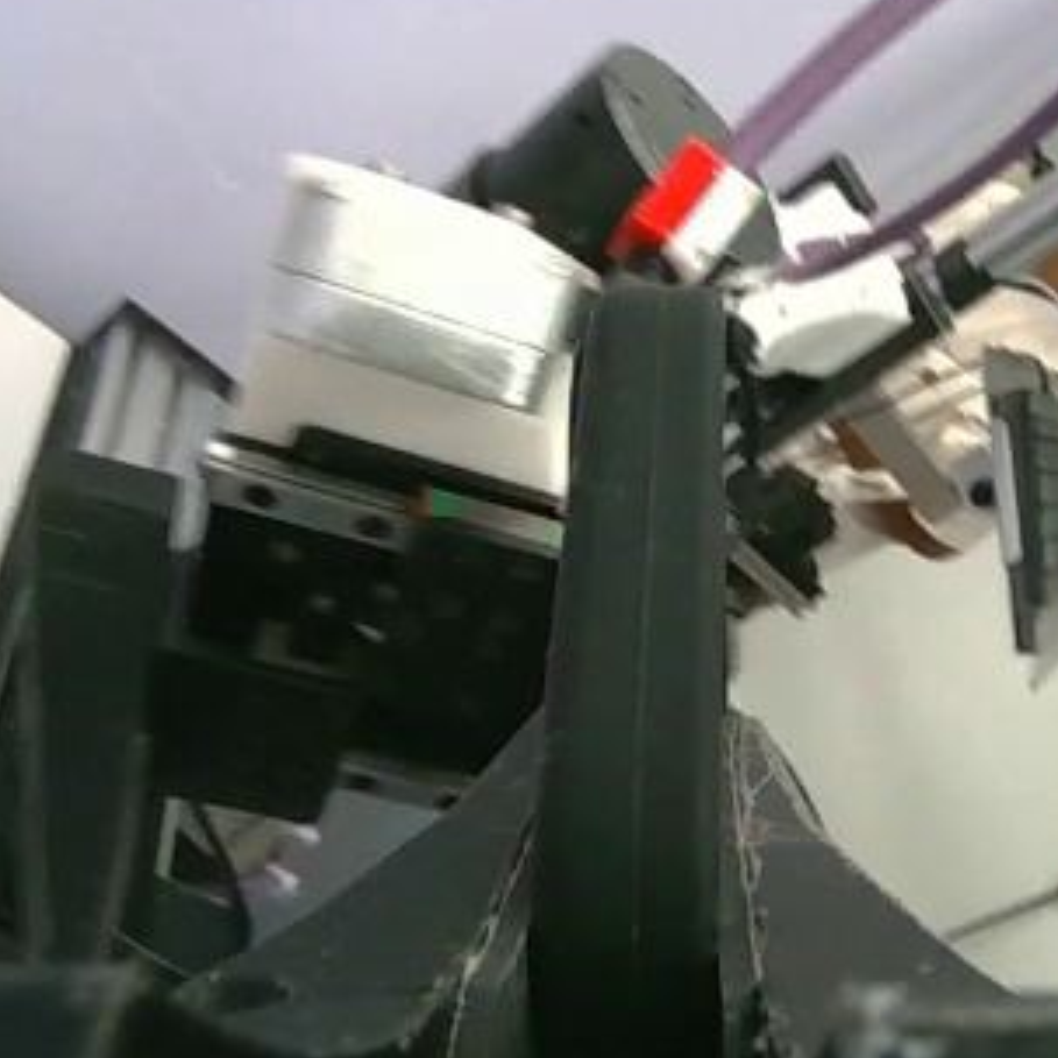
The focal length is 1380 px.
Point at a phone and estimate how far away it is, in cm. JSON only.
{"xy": [644, 668], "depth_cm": 9.7}
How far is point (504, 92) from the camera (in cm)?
77.3
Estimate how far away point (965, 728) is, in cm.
274.5
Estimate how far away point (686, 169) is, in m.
0.273
